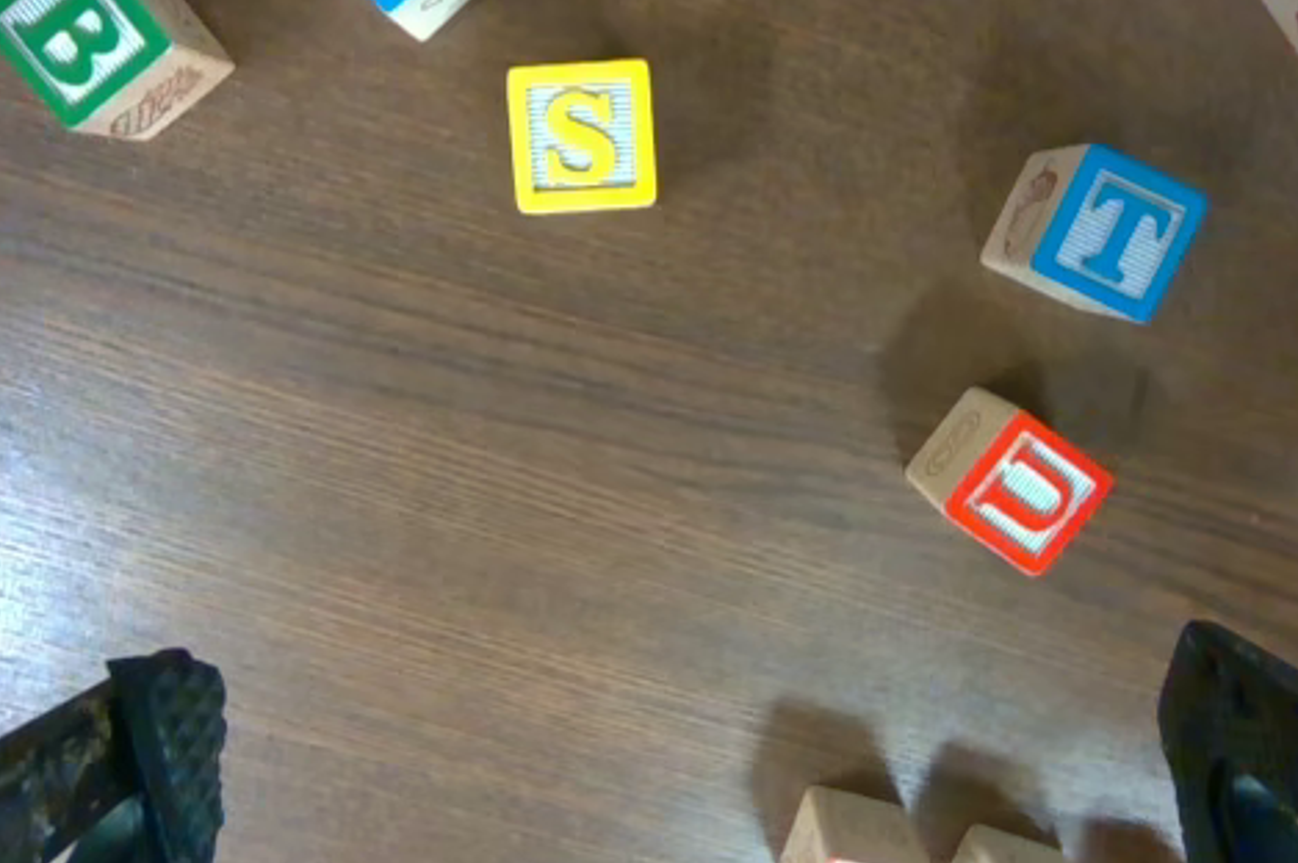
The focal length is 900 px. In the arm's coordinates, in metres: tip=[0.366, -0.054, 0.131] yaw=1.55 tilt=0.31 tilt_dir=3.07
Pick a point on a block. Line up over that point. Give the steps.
Block: at (95, 29)
Where the gripper would land: (653, 431)
Error right in the picture ≈ -0.118 m
Error up in the picture ≈ 0.091 m
Picture right, in the arm's axes = (cos(yaw), sin(yaw)) = (cos(1.55), sin(1.55)) = (0.021, 1.000)
Picture up, in the arm's axes = (-sin(yaw), cos(yaw)) = (-1.000, 0.021)
Move = error right × picture right + error up × picture up = -0.118 × (0.021, 1.000) + 0.091 × (-1.000, 0.021) = (-0.093, -0.116) m
Target = tip + move = (0.366, -0.054) + (-0.093, -0.116) = (0.273, -0.170) m
Length of the move = √((-0.093)² + (-0.116)²) = 0.149 m
Lined up before the move (within 0.02 m)? 0.149 ≥ 0.02, so no
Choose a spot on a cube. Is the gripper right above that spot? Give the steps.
Cube: at (1097, 225)
Where the gripper would land: (653, 431)
Error right in the picture ≈ 0.096 m
Error up in the picture ≈ 0.053 m
Picture right, in the arm's axes = (cos(yaw), sin(yaw)) = (cos(1.55), sin(1.55)) = (0.021, 1.000)
Picture up, in the arm's axes = (-sin(yaw), cos(yaw)) = (-1.000, 0.021)
Move = error right × picture right + error up × picture up = 0.096 × (0.021, 1.000) + 0.053 × (-1.000, 0.021) = (-0.051, 0.097) m
Target = tip + move = (0.366, -0.054) + (-0.051, 0.097) = (0.315, 0.043) m
Length of the move = √((-0.051)² + 0.097²) = 0.110 m
Lined up (within 0.02 m)? 0.110 ≥ 0.02, so no
